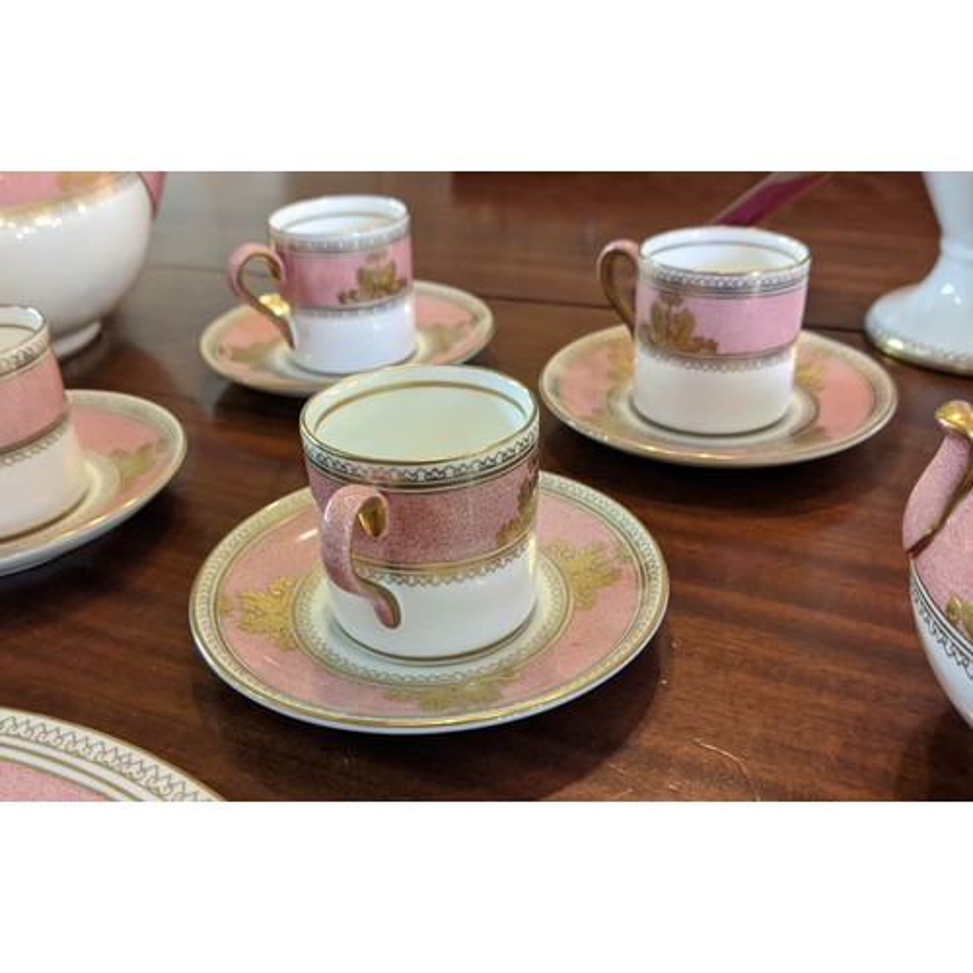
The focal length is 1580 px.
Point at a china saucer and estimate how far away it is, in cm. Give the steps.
Position in the image: (392, 695)
Edge pixels: (197, 641), (664, 606)
Size in pixels = √((664 - 197)² + (641 - 606)²) = 468 px
Real size ≈ 11.8 cm
Distance = focal length · real size / size in pixels = 1580 · 11.8 / 468 = 39.8 cm
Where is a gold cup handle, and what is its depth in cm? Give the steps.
Position in the image: (341, 540)
Edge pixels: (343, 487), (386, 627)
Size in pixels = √((386 - 343)² + (627 - 487)²) = 146 px
Real size ≈ 3.4 cm
Distance = focal length · real size / size in pixels = 1580 · 3.4 / 146 = 36.8 cm
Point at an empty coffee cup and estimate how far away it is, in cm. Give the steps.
Position in the image: (425, 506)
Edge pixels: (409, 366), (444, 658)
Size in pixels = √((444 - 409)² + (658 - 366)²) = 294 px
Real size ≈ 7.1 cm
Distance = focal length · real size / size in pixels = 1580 · 7.1 / 294 = 38.2 cm
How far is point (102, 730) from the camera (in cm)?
38.2
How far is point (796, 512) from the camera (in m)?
0.457
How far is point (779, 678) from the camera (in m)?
0.390
